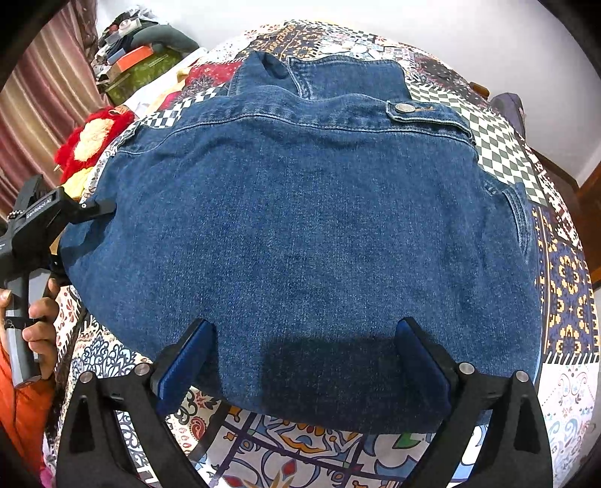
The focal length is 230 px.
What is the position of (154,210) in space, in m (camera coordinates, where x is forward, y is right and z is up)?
(0.141, -0.109, 0.032)

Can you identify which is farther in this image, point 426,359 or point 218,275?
point 218,275

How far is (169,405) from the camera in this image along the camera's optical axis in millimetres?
57

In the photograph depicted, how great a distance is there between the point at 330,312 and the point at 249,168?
102 mm

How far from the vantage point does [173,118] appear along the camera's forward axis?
27.7cm

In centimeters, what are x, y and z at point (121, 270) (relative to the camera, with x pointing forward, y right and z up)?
(12.9, -13.3, -1.2)

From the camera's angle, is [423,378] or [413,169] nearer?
[423,378]

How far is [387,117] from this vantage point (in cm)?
14.8

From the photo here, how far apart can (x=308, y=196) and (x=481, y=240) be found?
0.113 metres

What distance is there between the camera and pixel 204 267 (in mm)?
120

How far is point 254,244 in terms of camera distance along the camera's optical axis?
122 mm

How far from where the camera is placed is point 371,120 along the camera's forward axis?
0.149 meters

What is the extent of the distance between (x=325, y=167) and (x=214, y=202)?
72 millimetres

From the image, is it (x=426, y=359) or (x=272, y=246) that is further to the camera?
(x=272, y=246)

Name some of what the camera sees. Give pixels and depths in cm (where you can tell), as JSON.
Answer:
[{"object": "blue denim jacket", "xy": [308, 233], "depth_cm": 12.2}, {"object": "bed", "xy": [564, 270]}, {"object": "striped curtain", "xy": [41, 112]}]

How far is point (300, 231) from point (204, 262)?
5.6 cm

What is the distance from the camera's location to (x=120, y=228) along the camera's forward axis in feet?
0.480

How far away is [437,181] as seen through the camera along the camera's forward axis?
0.131 meters
